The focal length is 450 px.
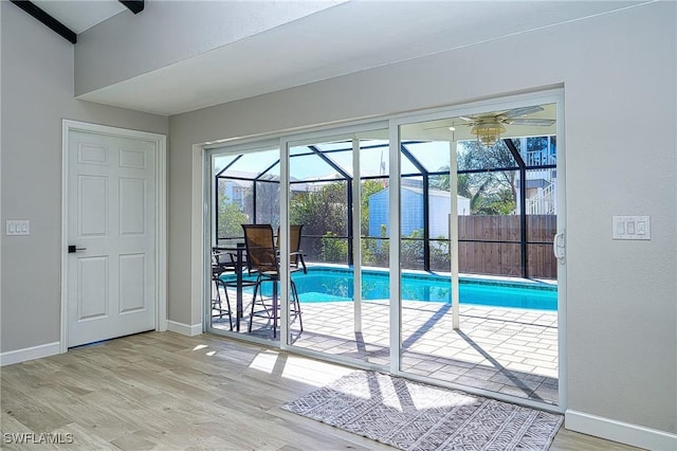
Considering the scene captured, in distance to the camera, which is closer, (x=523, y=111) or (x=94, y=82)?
(x=523, y=111)

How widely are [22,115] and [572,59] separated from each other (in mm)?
4274

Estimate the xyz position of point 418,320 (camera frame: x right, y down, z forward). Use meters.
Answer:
(0.61, 0.73, 3.49)

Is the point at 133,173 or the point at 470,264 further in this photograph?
the point at 133,173

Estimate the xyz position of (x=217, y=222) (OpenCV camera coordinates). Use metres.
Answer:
(-1.29, -0.03, 4.85)

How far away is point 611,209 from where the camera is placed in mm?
2508

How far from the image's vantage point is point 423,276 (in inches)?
136

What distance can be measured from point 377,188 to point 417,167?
15.3 inches

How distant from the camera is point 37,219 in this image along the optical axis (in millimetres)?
4031

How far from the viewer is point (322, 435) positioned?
8.41ft

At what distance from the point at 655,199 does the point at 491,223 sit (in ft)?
3.19

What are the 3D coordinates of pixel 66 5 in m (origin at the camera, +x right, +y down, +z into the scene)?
(-2.31, -1.86, 3.86)

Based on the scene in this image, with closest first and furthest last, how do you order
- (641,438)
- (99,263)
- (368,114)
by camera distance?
(641,438), (368,114), (99,263)

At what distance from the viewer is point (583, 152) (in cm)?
259

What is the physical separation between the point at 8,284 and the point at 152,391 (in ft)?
5.67

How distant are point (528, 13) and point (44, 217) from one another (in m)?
4.15

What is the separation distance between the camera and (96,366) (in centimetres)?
381

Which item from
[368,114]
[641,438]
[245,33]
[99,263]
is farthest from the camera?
[99,263]

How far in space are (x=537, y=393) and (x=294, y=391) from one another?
1627 millimetres

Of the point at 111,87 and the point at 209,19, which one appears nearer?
the point at 209,19

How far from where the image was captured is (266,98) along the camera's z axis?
13.6 feet

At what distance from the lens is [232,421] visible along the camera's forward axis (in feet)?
9.00

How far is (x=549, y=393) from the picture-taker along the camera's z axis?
2.89m
